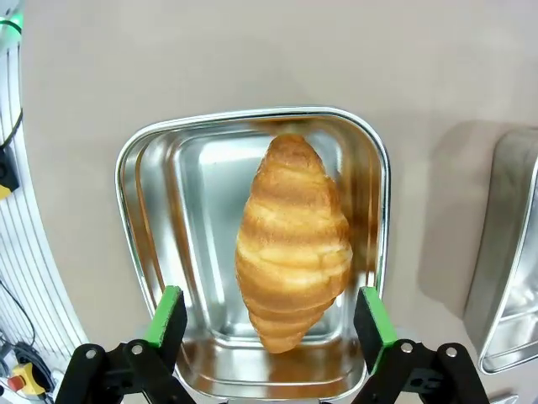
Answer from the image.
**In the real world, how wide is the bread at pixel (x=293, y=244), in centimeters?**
6.2 centimeters

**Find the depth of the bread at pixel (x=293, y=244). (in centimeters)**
15.1 centimeters

